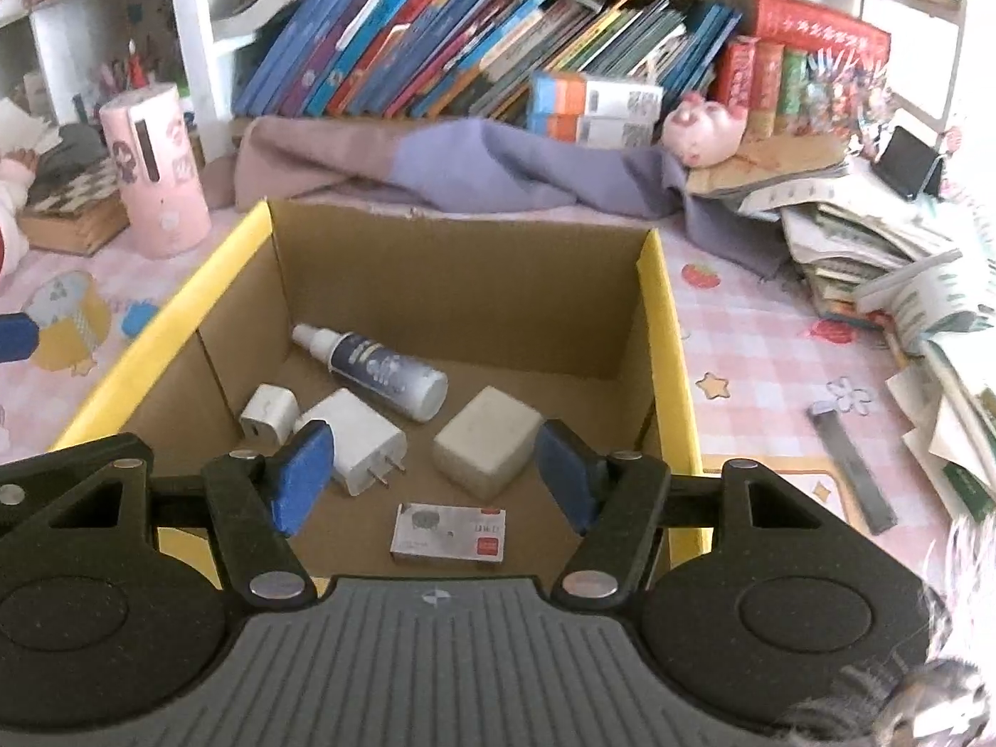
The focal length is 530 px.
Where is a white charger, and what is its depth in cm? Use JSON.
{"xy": [358, 447], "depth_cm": 27.9}
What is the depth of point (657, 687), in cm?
3.9
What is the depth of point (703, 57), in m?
0.516
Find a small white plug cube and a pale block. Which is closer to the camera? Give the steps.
Small white plug cube: at (269, 411), depth ~ 30.0 cm
Pale block: at (486, 450), depth ~ 27.3 cm
Depths: 27.3 < 30.0
Answer: pale block
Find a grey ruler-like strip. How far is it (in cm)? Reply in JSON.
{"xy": [853, 464], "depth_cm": 26.0}
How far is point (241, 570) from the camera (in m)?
0.057
